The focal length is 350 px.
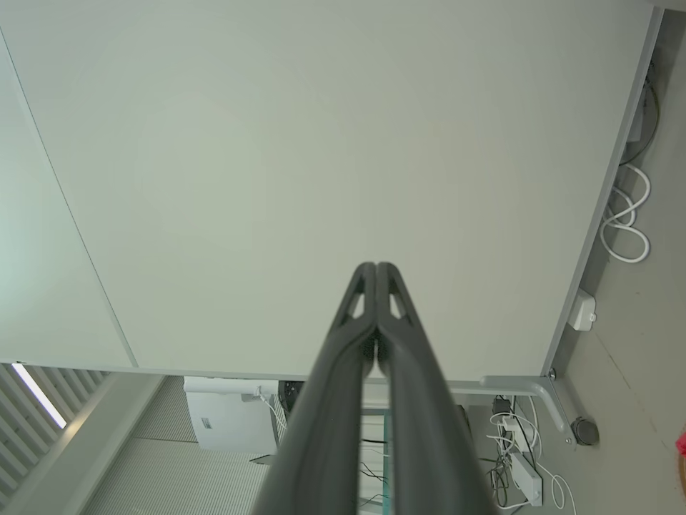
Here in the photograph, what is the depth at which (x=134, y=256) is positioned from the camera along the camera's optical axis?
2.872ft

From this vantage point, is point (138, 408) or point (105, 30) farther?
point (138, 408)

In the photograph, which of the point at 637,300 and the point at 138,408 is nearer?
the point at 637,300

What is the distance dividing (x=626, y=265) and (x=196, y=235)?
95.2 centimetres

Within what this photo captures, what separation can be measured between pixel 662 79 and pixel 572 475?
0.999 m

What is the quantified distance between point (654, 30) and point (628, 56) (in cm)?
5.5

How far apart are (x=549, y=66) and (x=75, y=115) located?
0.889 metres

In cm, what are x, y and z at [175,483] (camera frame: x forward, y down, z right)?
(252.7, 158.2, -117.4)

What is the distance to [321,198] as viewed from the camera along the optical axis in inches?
29.26

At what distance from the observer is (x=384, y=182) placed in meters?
0.709

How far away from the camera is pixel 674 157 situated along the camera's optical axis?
55.3 centimetres

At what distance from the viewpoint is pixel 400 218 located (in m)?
0.745

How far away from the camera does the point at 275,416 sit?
1.217 meters

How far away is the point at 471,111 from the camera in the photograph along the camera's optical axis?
61.9 cm

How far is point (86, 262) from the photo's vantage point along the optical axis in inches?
35.68

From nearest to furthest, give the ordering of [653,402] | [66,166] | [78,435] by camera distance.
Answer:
[653,402] → [66,166] → [78,435]

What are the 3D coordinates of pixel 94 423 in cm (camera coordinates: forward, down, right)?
(296.7, 134.8, -201.1)

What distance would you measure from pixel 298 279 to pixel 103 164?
467 millimetres

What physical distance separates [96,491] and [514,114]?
3665 millimetres

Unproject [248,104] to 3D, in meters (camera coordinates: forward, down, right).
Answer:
(0.663, -0.283, -0.175)

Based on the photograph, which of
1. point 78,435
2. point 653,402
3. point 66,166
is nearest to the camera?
point 653,402

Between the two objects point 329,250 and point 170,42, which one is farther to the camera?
point 329,250

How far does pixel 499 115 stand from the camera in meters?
0.615
